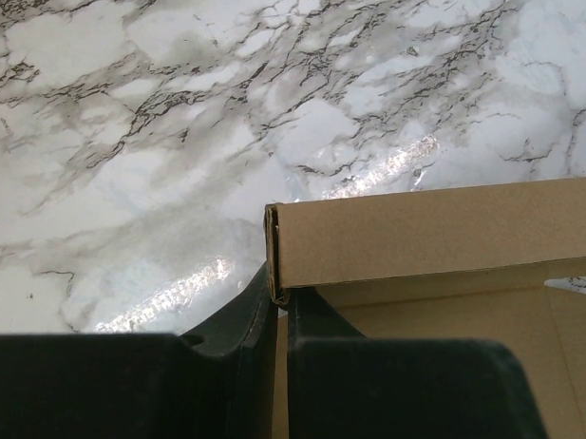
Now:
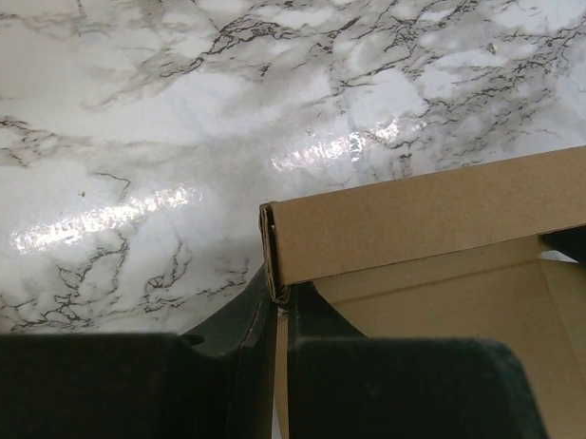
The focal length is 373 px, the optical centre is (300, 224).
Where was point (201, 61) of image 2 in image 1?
[123, 144]
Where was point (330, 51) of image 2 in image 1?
[245, 101]
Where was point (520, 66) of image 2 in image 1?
[450, 59]
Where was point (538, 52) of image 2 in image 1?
[465, 41]
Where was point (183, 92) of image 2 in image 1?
[111, 177]
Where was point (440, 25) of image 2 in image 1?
[351, 45]
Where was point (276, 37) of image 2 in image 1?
[190, 103]
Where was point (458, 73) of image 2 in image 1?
[383, 84]
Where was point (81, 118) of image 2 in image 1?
[20, 225]
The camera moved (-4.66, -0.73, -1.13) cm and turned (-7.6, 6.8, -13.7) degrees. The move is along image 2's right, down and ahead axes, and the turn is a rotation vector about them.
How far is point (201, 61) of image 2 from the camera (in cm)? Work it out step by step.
In image 1: (123, 144)
Lens distortion: small
Corrected for the turn = (123, 144) rotated by (7.6, -6.8, 13.7) degrees = (89, 33)
Disparity in x = 89 - 201 = -112 px
Pixels from centre = 89 - 300 = -211 px
Depth = (focal length × move right - pixels from centre × move ahead) / disparity = (373 × (-4.66) - (-211) × (-1.13)) / (-112) = (-1738.18 - 238.43) / (-112) = -1976.61 / (-112) = 17.6 cm
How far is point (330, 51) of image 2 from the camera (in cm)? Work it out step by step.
In image 1: (245, 101)
Lens distortion: small
Corrected for the turn = (245, 101) rotated by (7.6, -6.8, 13.7) degrees = (234, 24)
Disparity in x = 234 - 330 = -96 px
Pixels from centre = 234 - 300 = -66 px
Depth = (focal length × move right - pixels from centre × move ahead) / disparity = (373 × (-4.66) - (-66) × (-1.13)) / (-96) = (-1738.18 - 74.58) / (-96) = -1812.76 / (-96) = 18.9 cm
